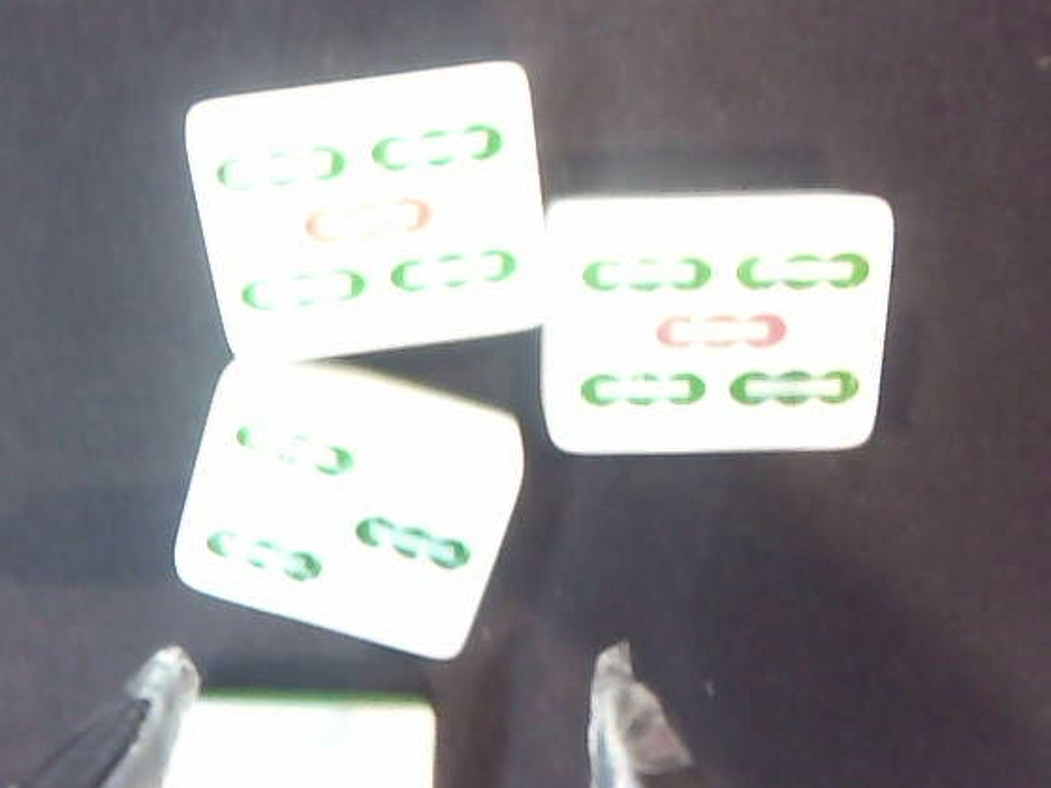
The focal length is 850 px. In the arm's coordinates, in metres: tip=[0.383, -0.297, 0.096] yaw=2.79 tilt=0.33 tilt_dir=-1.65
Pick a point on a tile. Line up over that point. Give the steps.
Tile: pixel (309, 755)
Spot straight below the gripper: (423, 570)
Gap right in the image ~ -0.021 m
Gap up in the image ~ -0.041 m
Image right, in the arm's axes = (cos(yaw), sin(yaw)) = (cos(2.79), sin(2.79)) = (-0.939, 0.344)
Image up, in the arm's axes = (-sin(yaw), cos(yaw)) = (-0.344, -0.939)
Move = gap right * image right + gap up * image up = -0.021 * (-0.939, 0.344) + (-0.041) * (-0.344, -0.939) = (0.034, 0.031) m
New position = tip + move = (0.383, -0.297) + (0.034, 0.031) = (0.417, -0.266) m
Length of the move = sqrt(0.034**2 + 0.031**2) = 0.046 m
Lined up before moving (within 0.02 m)? 0.046 >= 0.02, so no
